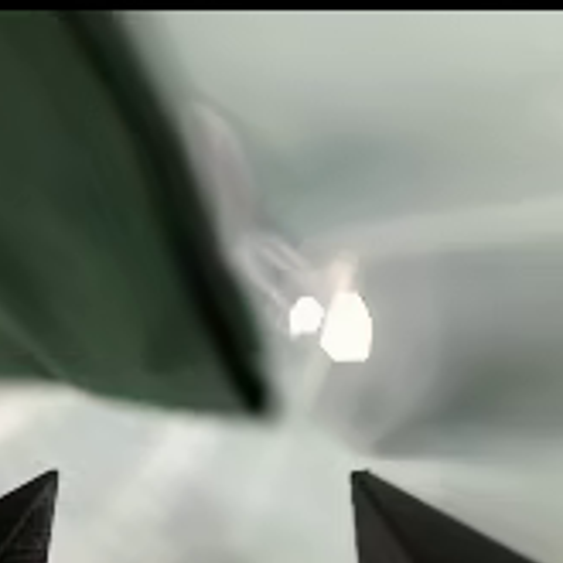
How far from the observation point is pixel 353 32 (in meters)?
0.124

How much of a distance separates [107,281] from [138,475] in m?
0.082

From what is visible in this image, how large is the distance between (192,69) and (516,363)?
0.080 meters

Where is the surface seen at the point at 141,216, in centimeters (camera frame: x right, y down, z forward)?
(-3.0, -1.4, 16.7)

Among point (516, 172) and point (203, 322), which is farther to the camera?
point (203, 322)

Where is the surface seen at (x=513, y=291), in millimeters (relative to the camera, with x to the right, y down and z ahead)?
(40, 2, 141)

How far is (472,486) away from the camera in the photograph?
0.573 feet

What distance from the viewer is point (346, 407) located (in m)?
0.177

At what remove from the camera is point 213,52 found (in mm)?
136

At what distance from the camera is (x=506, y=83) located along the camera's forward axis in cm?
12.0

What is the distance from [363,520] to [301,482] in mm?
23

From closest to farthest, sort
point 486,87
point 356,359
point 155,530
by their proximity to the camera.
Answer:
point 486,87
point 356,359
point 155,530

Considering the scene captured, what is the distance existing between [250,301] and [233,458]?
60mm

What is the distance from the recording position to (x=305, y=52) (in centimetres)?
12.9

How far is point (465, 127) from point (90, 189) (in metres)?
0.081

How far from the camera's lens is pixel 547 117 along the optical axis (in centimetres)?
12.0

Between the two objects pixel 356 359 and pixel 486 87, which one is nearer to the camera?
pixel 486 87

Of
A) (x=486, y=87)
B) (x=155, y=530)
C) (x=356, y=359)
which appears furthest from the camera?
(x=155, y=530)

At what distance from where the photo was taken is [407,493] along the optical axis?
17.8 cm

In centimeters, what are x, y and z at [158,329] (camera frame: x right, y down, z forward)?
(-3.0, 1.2, 18.8)

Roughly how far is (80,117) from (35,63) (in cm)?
1.3

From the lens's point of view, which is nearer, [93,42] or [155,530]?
[93,42]

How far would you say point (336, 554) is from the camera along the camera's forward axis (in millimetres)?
216
